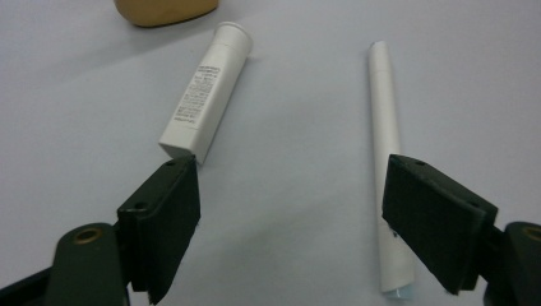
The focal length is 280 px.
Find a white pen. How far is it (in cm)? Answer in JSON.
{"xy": [397, 262], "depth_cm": 11.3}
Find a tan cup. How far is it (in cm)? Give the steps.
Position in the image: (149, 13)
Edges: (120, 13), (206, 13)
Apparent size = 206 − 120 = 86 px
Actual size ≈ 6.1 cm
Depth = focal length × actual size / apparent size = 280 × 6.1 / 86 = 19.9 cm
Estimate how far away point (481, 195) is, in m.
0.13
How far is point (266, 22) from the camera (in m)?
0.21
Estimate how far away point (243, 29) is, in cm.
17.2
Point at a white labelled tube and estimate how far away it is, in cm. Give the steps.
Position in the image: (194, 123)
Edges: (189, 83), (227, 101)
Apparent size = √((227 − 189)² + (101 − 83)²) = 42 px
Actual size ≈ 2.3 cm
Depth = focal length × actual size / apparent size = 280 × 2.3 / 42 = 15.3 cm
